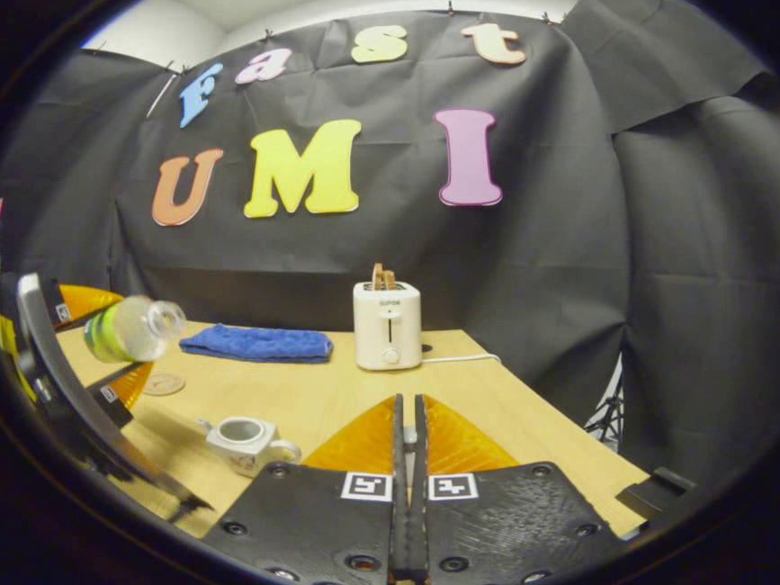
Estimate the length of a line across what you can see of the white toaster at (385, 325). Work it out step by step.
Actual size ≈ 12.1 cm
Edge pixels: (354, 326), (420, 325)
Size in the image = √((420 − 354)² + (326 − 325)²) = 66 px
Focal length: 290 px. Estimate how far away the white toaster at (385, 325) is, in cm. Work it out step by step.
Depth = focal length × actual size / size in the image = 290 × 12.1 / 66 = 53.2 cm
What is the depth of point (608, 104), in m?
0.54
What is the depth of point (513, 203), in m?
0.71
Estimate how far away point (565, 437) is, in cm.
25.6
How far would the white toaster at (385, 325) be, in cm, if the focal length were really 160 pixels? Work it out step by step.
Depth = focal length × actual size / size in the image = 160 × 12.1 / 66 = 29.3 cm
